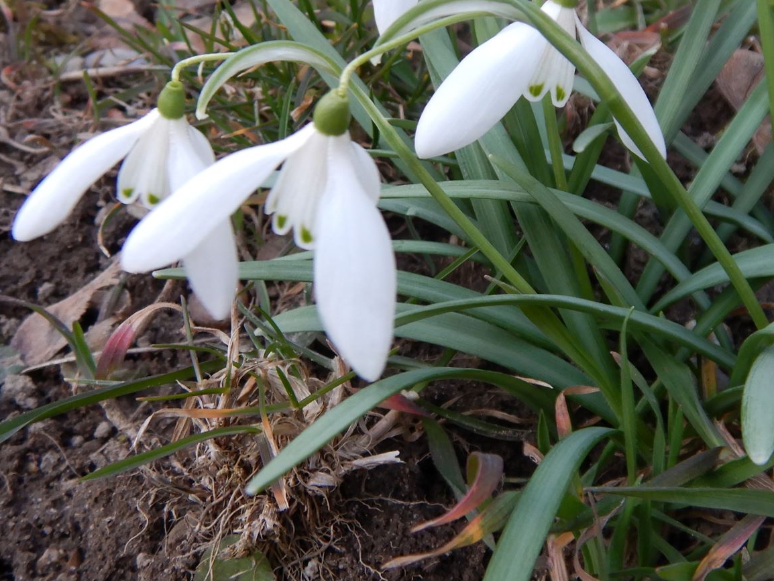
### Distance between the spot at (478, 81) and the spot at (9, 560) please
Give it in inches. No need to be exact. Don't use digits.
Five inches.

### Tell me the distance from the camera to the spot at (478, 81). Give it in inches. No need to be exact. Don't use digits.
Five inches.

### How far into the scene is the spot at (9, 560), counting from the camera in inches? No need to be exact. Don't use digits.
Seven inches.

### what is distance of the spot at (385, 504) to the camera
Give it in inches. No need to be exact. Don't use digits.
Seven inches.

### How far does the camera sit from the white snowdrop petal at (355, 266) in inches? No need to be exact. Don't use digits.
Four inches.

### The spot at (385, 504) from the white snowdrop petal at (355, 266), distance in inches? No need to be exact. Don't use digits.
Three inches.

